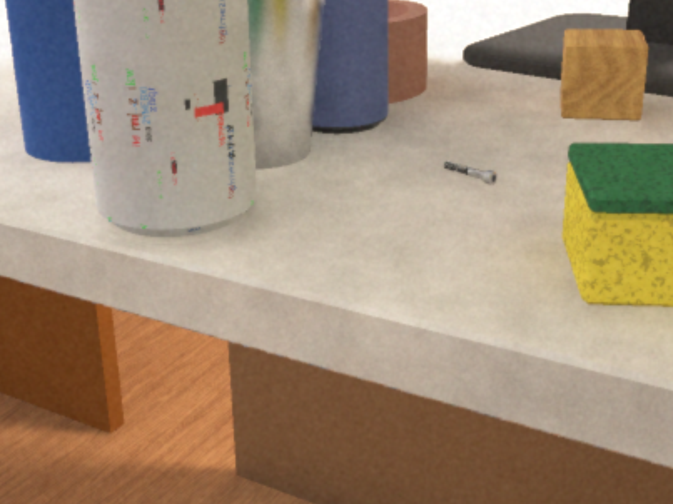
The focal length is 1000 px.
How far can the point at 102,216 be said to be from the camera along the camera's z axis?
41.3 cm

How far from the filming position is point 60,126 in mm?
490

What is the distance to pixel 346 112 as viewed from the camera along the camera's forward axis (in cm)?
52.5

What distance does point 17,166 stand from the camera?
19.47 inches

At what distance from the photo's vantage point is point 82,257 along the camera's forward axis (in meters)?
0.410

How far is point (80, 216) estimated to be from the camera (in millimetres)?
430

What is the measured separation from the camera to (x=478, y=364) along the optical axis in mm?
332

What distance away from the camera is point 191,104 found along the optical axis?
1.250 feet

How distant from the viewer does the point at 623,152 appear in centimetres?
37.1
